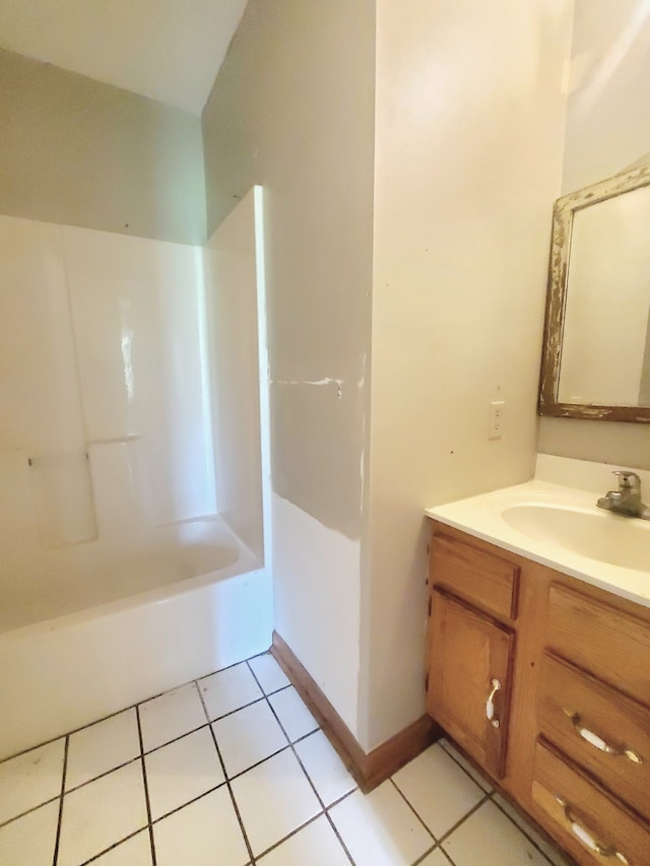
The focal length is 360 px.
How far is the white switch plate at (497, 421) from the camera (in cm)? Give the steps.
Opposite edges: (497, 400), (495, 440)
Real size ≈ 12.3 cm
Size in the image = √((497 - 495)² + (440 - 400)²) = 40 px
Distance from the camera = focal length × real size / size in the image = 360 × 12.3 / 40 = 110.7 cm
